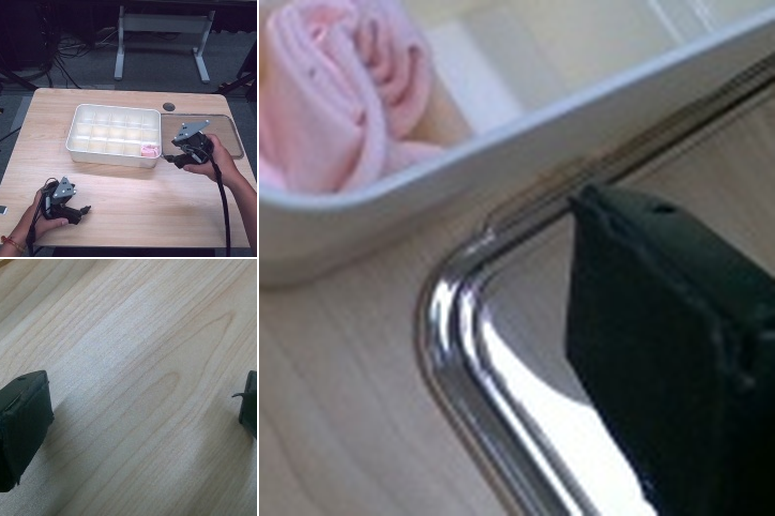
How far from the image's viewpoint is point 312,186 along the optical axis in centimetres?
18.5

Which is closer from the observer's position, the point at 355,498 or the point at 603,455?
the point at 355,498

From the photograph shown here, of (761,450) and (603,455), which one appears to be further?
(603,455)

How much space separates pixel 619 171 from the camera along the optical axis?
0.26 meters

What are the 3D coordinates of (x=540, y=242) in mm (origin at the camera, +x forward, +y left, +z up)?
(248, -5, 5)

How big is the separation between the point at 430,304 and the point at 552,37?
0.09 metres

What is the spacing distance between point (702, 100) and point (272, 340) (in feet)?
0.50

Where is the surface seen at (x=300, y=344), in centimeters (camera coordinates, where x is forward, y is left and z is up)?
(21.5, 5.5, -2.2)

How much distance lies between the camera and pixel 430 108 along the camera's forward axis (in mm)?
196

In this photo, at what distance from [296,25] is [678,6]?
0.15 metres

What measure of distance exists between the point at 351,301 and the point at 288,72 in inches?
2.63

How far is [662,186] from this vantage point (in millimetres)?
270

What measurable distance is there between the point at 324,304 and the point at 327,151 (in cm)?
5.4

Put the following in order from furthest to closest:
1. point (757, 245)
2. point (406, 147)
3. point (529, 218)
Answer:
point (757, 245)
point (529, 218)
point (406, 147)

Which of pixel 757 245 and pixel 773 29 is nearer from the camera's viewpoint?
pixel 773 29

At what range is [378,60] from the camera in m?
0.19

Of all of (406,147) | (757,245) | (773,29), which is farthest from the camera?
(757,245)

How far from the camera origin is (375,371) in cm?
22.0

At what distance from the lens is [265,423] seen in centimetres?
20.6

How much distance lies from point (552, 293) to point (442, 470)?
2.25 inches

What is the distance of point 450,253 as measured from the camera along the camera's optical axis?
236 millimetres

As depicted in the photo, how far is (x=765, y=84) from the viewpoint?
29.5cm

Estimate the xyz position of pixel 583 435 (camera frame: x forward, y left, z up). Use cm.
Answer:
(23.6, -1.5, -4.5)
